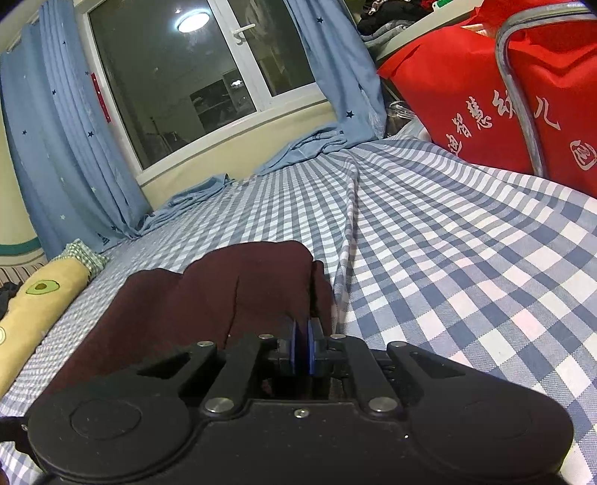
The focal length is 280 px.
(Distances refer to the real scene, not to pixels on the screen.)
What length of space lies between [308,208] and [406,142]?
0.350m

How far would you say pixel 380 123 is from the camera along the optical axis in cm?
100.0

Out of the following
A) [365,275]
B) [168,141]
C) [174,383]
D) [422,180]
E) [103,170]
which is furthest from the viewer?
[168,141]

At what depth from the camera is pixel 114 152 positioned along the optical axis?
3.859 feet

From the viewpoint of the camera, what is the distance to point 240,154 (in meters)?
1.384

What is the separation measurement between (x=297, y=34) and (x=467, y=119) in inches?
52.87

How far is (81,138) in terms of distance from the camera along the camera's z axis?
3.391 feet

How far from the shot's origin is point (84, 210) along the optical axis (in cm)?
129.9

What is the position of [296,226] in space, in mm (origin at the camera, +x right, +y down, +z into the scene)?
(-11, -55, 493)

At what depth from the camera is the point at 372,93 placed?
3.167ft

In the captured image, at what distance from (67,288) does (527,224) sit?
1.255 metres

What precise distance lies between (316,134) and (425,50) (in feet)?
2.951

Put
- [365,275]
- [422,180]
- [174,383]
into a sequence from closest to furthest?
1. [174,383]
2. [365,275]
3. [422,180]

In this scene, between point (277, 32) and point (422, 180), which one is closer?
point (422, 180)

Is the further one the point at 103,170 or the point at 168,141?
the point at 168,141

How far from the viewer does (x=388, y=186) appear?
491mm

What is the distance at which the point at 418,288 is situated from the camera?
234mm

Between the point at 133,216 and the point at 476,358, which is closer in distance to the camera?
the point at 476,358

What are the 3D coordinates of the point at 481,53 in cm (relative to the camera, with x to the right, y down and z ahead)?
(22.8, -26.0, 22.7)

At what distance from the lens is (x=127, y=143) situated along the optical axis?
1.328 metres

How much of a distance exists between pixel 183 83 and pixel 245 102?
15.91 inches

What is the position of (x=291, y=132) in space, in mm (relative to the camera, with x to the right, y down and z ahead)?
(-53, -647, 1348)
